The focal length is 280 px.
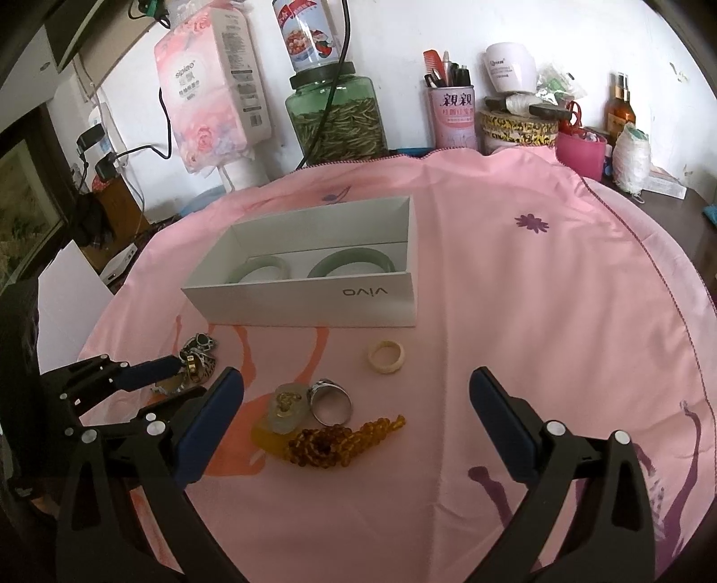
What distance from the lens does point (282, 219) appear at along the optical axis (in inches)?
9.71

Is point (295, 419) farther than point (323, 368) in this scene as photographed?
No

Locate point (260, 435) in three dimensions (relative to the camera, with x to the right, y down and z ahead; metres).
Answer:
(-0.056, 0.083, 0.139)

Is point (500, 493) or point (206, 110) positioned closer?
point (500, 493)

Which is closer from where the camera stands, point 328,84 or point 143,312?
point 328,84

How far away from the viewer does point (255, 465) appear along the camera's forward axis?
0.131m

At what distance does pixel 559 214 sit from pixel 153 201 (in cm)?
80.3

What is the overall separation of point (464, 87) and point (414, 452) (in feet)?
1.207

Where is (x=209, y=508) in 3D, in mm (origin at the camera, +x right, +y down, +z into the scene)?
(-90, 132, 111)

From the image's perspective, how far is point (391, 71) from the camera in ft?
0.959

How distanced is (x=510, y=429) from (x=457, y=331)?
0.099 m

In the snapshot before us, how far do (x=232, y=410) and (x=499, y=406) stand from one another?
98 millimetres

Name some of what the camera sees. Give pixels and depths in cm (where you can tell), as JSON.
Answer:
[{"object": "tissue pack", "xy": [215, 94], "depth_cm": 25.9}, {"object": "white board", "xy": [67, 287]}, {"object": "jade pendant", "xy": [287, 411], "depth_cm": 14.3}, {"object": "pink pen cup", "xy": [450, 115], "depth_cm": 27.5}, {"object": "cream ring", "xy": [386, 357]}, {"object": "white vivo box", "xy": [309, 296], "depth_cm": 17.4}]

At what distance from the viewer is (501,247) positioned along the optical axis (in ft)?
0.678

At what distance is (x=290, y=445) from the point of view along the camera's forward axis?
124 millimetres

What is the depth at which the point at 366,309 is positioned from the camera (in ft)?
0.565

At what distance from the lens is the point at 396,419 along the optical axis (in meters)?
0.136

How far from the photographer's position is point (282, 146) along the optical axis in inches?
16.07
